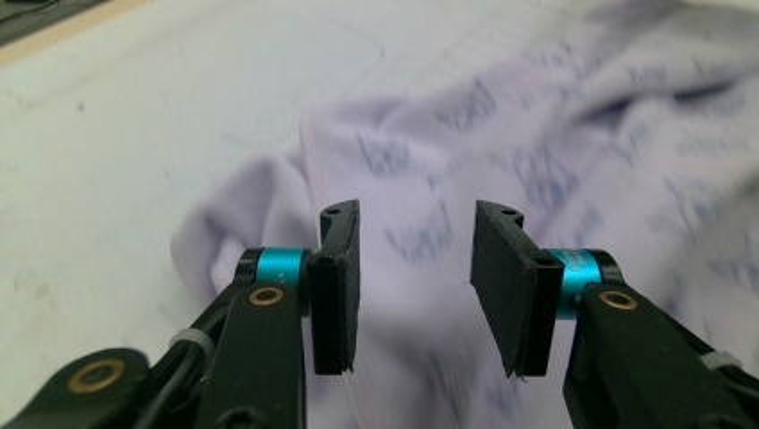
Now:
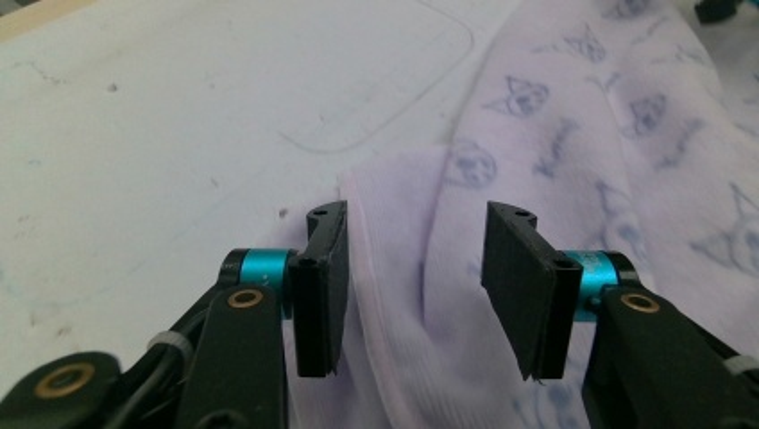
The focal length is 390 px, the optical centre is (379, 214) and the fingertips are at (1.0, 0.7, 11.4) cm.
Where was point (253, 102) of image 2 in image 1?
[200, 112]
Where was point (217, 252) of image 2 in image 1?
[170, 225]
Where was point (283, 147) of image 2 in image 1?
[225, 144]
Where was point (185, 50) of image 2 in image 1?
[142, 75]
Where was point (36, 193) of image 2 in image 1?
[16, 192]
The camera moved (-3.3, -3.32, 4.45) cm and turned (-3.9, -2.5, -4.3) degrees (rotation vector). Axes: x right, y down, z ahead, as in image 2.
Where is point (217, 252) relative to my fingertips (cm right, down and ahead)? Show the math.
Match in image 1: (170, 225)
Lens distortion: small
With the camera's turn undone = (170, 225) rotated by (3.9, 2.5, 4.3) degrees = (192, 184)
Shift in y = 184 − 252 = -68 px
Pixels from centre = 184 − 214 = -30 px
Depth = (focal length × move down − pixels from centre × move ahead) / shift = (390 × (-3.32) − (-30) × 4.45) / (-68) = (-1294.8 − (-133.5)) / (-68) = -1161.3 / (-68) = 17.1 cm
Right of the camera = (x − centre x) × depth / focal length = (217 − 379) × 17.1 / 390 = -7.1 cm
Down from the camera = (y − centre y) × depth / focal length = (252 − 214) × 17.1 / 390 = 1.7 cm
From the fingertips = (right, down, depth) − fingertips = (-7.1, 1.7, 17.1) − (1.0, 0.7, 11.4) = (-8.1, 1.0, 5.7) cm
Is that point where the fingertips would close? no
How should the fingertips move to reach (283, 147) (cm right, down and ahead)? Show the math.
Match in image 1: (225, 144)
Lens distortion: small
With the camera's turn undone = (225, 144) rotated by (3.9, 2.5, 4.3) degrees = (249, 107)
Shift in y = 107 − 147 = -40 px
Pixels from centre = 107 − 214 = -107 px
Depth = (focal length × move down − pixels from centre × move ahead) / shift = (390 × (-3.32) − (-107) × 4.45) / (-40) = (-1294.8 − (-476.15)) / (-40) = -818.65 / (-40) = 20.5 cm
Right of the camera = (x − centre x) × depth / focal length = (283 − 379) × 20.5 / 390 = -5.0 cm
Down from the camera = (y − centre y) × depth / focal length = (147 − 214) × 20.5 / 390 = -3.5 cm
From the fingertips = (right, down, depth) − fingertips = (-5.0, -3.5, 20.5) − (1.0, 0.7, 11.4) = (-6.0, -4.2, 9.1) cm
Is that point where the fingertips would close? no
